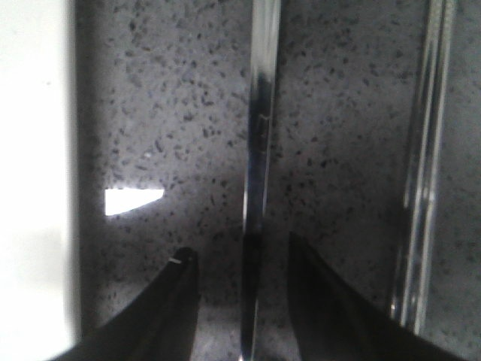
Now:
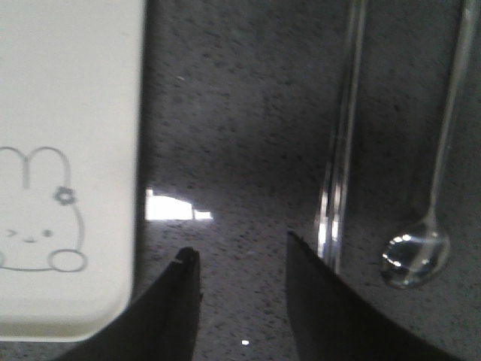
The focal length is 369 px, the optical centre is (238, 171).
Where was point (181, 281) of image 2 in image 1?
on the gripper
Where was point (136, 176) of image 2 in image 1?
[80, 316]
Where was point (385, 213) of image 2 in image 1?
out of view
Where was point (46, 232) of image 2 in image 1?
out of view
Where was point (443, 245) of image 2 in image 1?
out of view
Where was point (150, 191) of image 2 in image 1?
hidden
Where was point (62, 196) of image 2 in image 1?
out of view
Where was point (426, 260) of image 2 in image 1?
out of view
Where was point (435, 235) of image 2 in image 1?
out of view
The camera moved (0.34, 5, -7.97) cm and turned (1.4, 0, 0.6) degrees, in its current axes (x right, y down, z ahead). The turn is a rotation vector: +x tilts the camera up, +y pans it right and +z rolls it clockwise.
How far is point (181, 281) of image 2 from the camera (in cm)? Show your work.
In image 1: it moves with the camera, so can't triangulate
Depth ≈ 9.0 cm
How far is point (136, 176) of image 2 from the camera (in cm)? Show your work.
In image 1: (80, 316)
Lens distortion: small
Corrected for the turn = (80, 316) rotated by (-1.4, 0, -0.6) degrees = (80, 328)
Shift in y = 328 - 176 = 152 px
Pixels from centre = 328 - 171 = 157 px
Depth = (focal length × move down - pixels from centre × move ahead) / shift = (369 × 5 - 157 × (-7.97)) / 152 = (1845 - (-1251.29)) / 152 = 3096.29 / 152 = 20.4 cm
